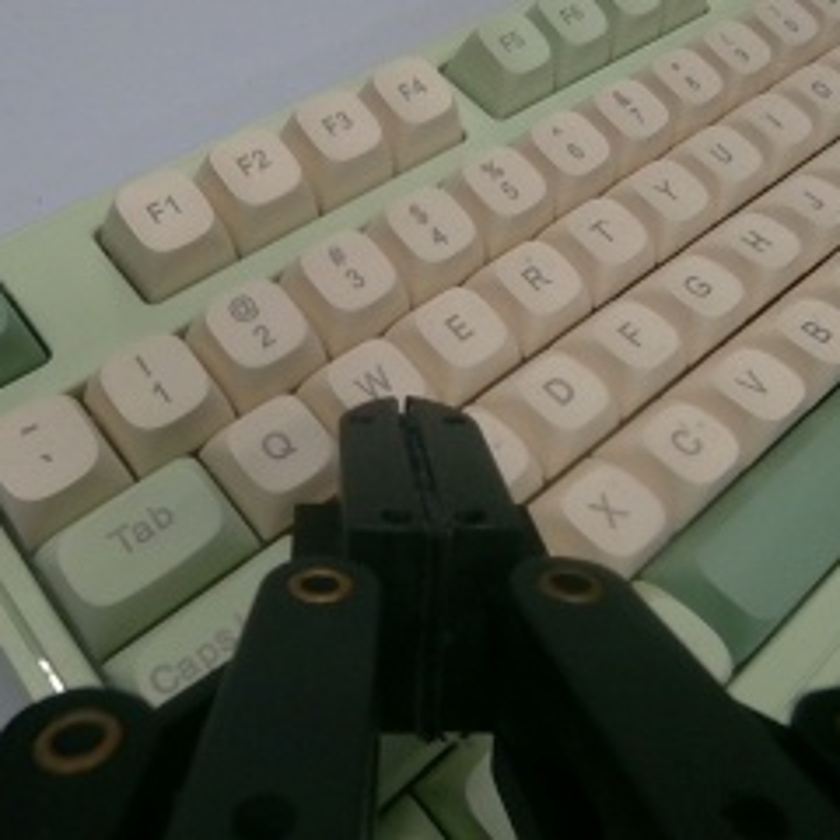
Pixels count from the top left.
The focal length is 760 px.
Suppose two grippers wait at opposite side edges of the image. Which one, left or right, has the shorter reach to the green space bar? right
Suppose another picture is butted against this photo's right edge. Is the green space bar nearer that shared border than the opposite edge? yes
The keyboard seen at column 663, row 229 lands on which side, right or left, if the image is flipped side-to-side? left
